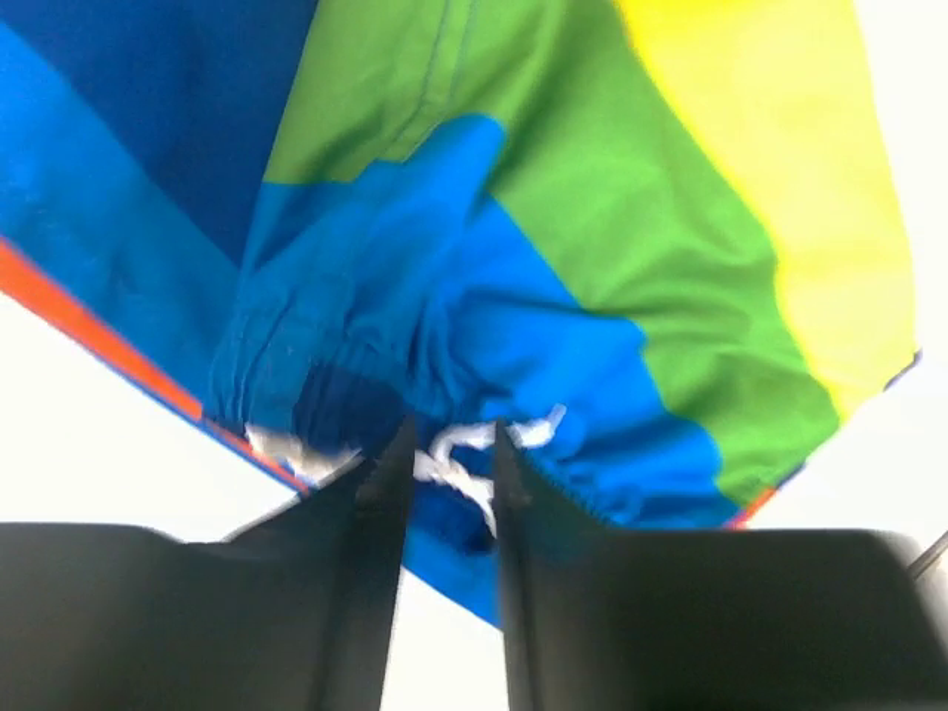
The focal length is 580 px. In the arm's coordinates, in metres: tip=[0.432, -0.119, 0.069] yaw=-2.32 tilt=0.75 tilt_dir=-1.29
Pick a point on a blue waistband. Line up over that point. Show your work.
Blue waistband: at (445, 341)
Spot straight below the gripper: (424, 403)
Gap right in the picture ≈ 0.008 m
Gap up in the picture ≈ 0.016 m
Picture right, in the arm's axes = (cos(yaw), sin(yaw)) = (cos(-2.32), sin(-2.32)) = (-0.681, -0.732)
Picture up, in the arm's axes = (-sin(yaw), cos(yaw)) = (0.732, -0.681)
Move = gap right × picture right + gap up × picture up = 0.008 × (-0.681, -0.732) + 0.016 × (0.732, -0.681) = (0.006, -0.017) m
New position = tip + move = (0.432, -0.119) + (0.006, -0.017) = (0.438, -0.136) m
Distance to move = √(0.006² + (-0.017)²) = 0.018 m
Lined up before the move (within 0.02 m)? 0.018 < 0.02, so yes
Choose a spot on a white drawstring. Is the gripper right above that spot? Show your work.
White drawstring: at (455, 467)
Spot straight below the gripper: (424, 403)
Gap right in the picture ≈ 0.008 m
Gap up in the picture ≈ -0.019 m
Picture right, in the arm's axes = (cos(yaw), sin(yaw)) = (cos(-2.32), sin(-2.32)) = (-0.681, -0.732)
Picture up, in the arm's axes = (-sin(yaw), cos(yaw)) = (0.732, -0.681)
Move = gap right × picture right + gap up × picture up = 0.008 × (-0.681, -0.732) + (-0.019) × (0.732, -0.681) = (-0.019, 0.007) m
New position = tip + move = (0.432, -0.119) + (-0.019, 0.007) = (0.413, -0.112) m
Distance to move = √((-0.019)² + 0.007²) = 0.02025 m
Lined up (within 0.02 m)? 0.02025 ≥ 0.02, so no
